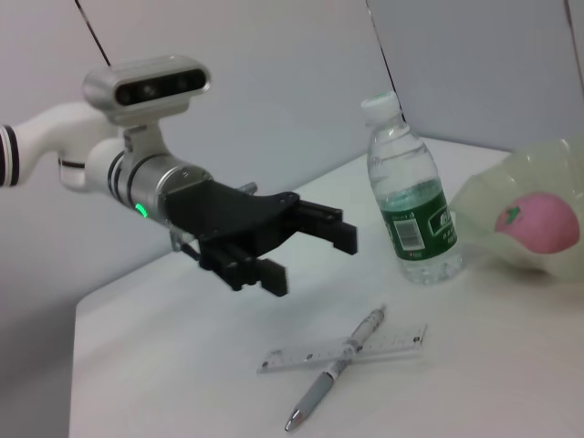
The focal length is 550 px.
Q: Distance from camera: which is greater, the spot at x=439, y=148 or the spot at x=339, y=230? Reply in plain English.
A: The spot at x=439, y=148, I'd say.
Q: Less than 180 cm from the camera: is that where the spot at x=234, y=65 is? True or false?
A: True
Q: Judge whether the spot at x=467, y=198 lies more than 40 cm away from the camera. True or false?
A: True
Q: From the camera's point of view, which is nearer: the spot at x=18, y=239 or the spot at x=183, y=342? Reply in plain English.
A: Looks like the spot at x=183, y=342.
